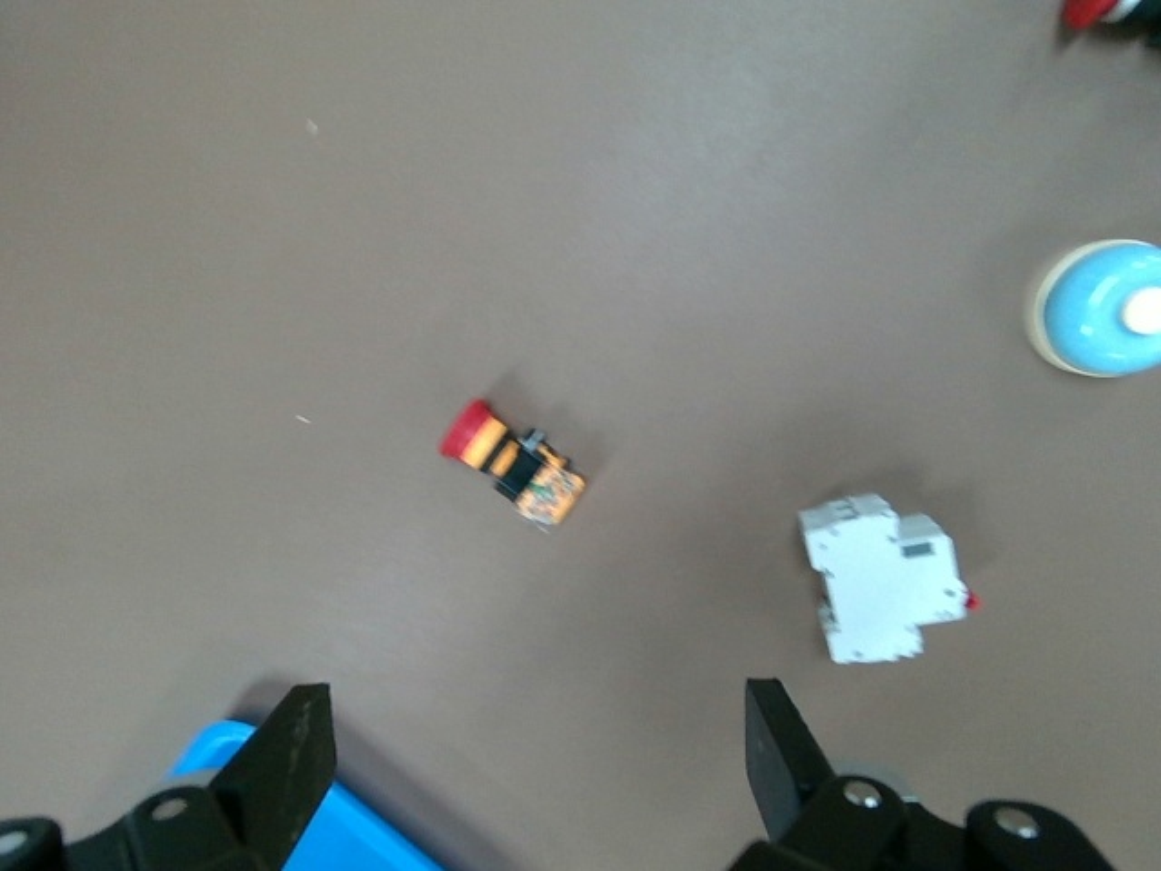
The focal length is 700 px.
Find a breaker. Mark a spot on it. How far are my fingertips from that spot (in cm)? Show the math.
Where the fingertips would meet: at (538, 694), depth ≈ 16.4 cm
Breaker: at (884, 579), depth ≈ 34.8 cm
Forward = object depth - fingertip depth = 34.8 - 16.4 = 18.4 cm
Right of the fingertips ≈ 16.0 cm
Down from the fingertips ≈ 1.1 cm
Distance = sqrt(forward^2 + right^2 + down^2) = sqrt(18.4^2 + 16.0^2 + 1.1^2) = 24.4 cm
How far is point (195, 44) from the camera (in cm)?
39.2
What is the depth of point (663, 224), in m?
0.37
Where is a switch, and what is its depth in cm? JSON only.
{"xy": [517, 465], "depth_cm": 37.9}
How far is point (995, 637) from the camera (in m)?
0.38
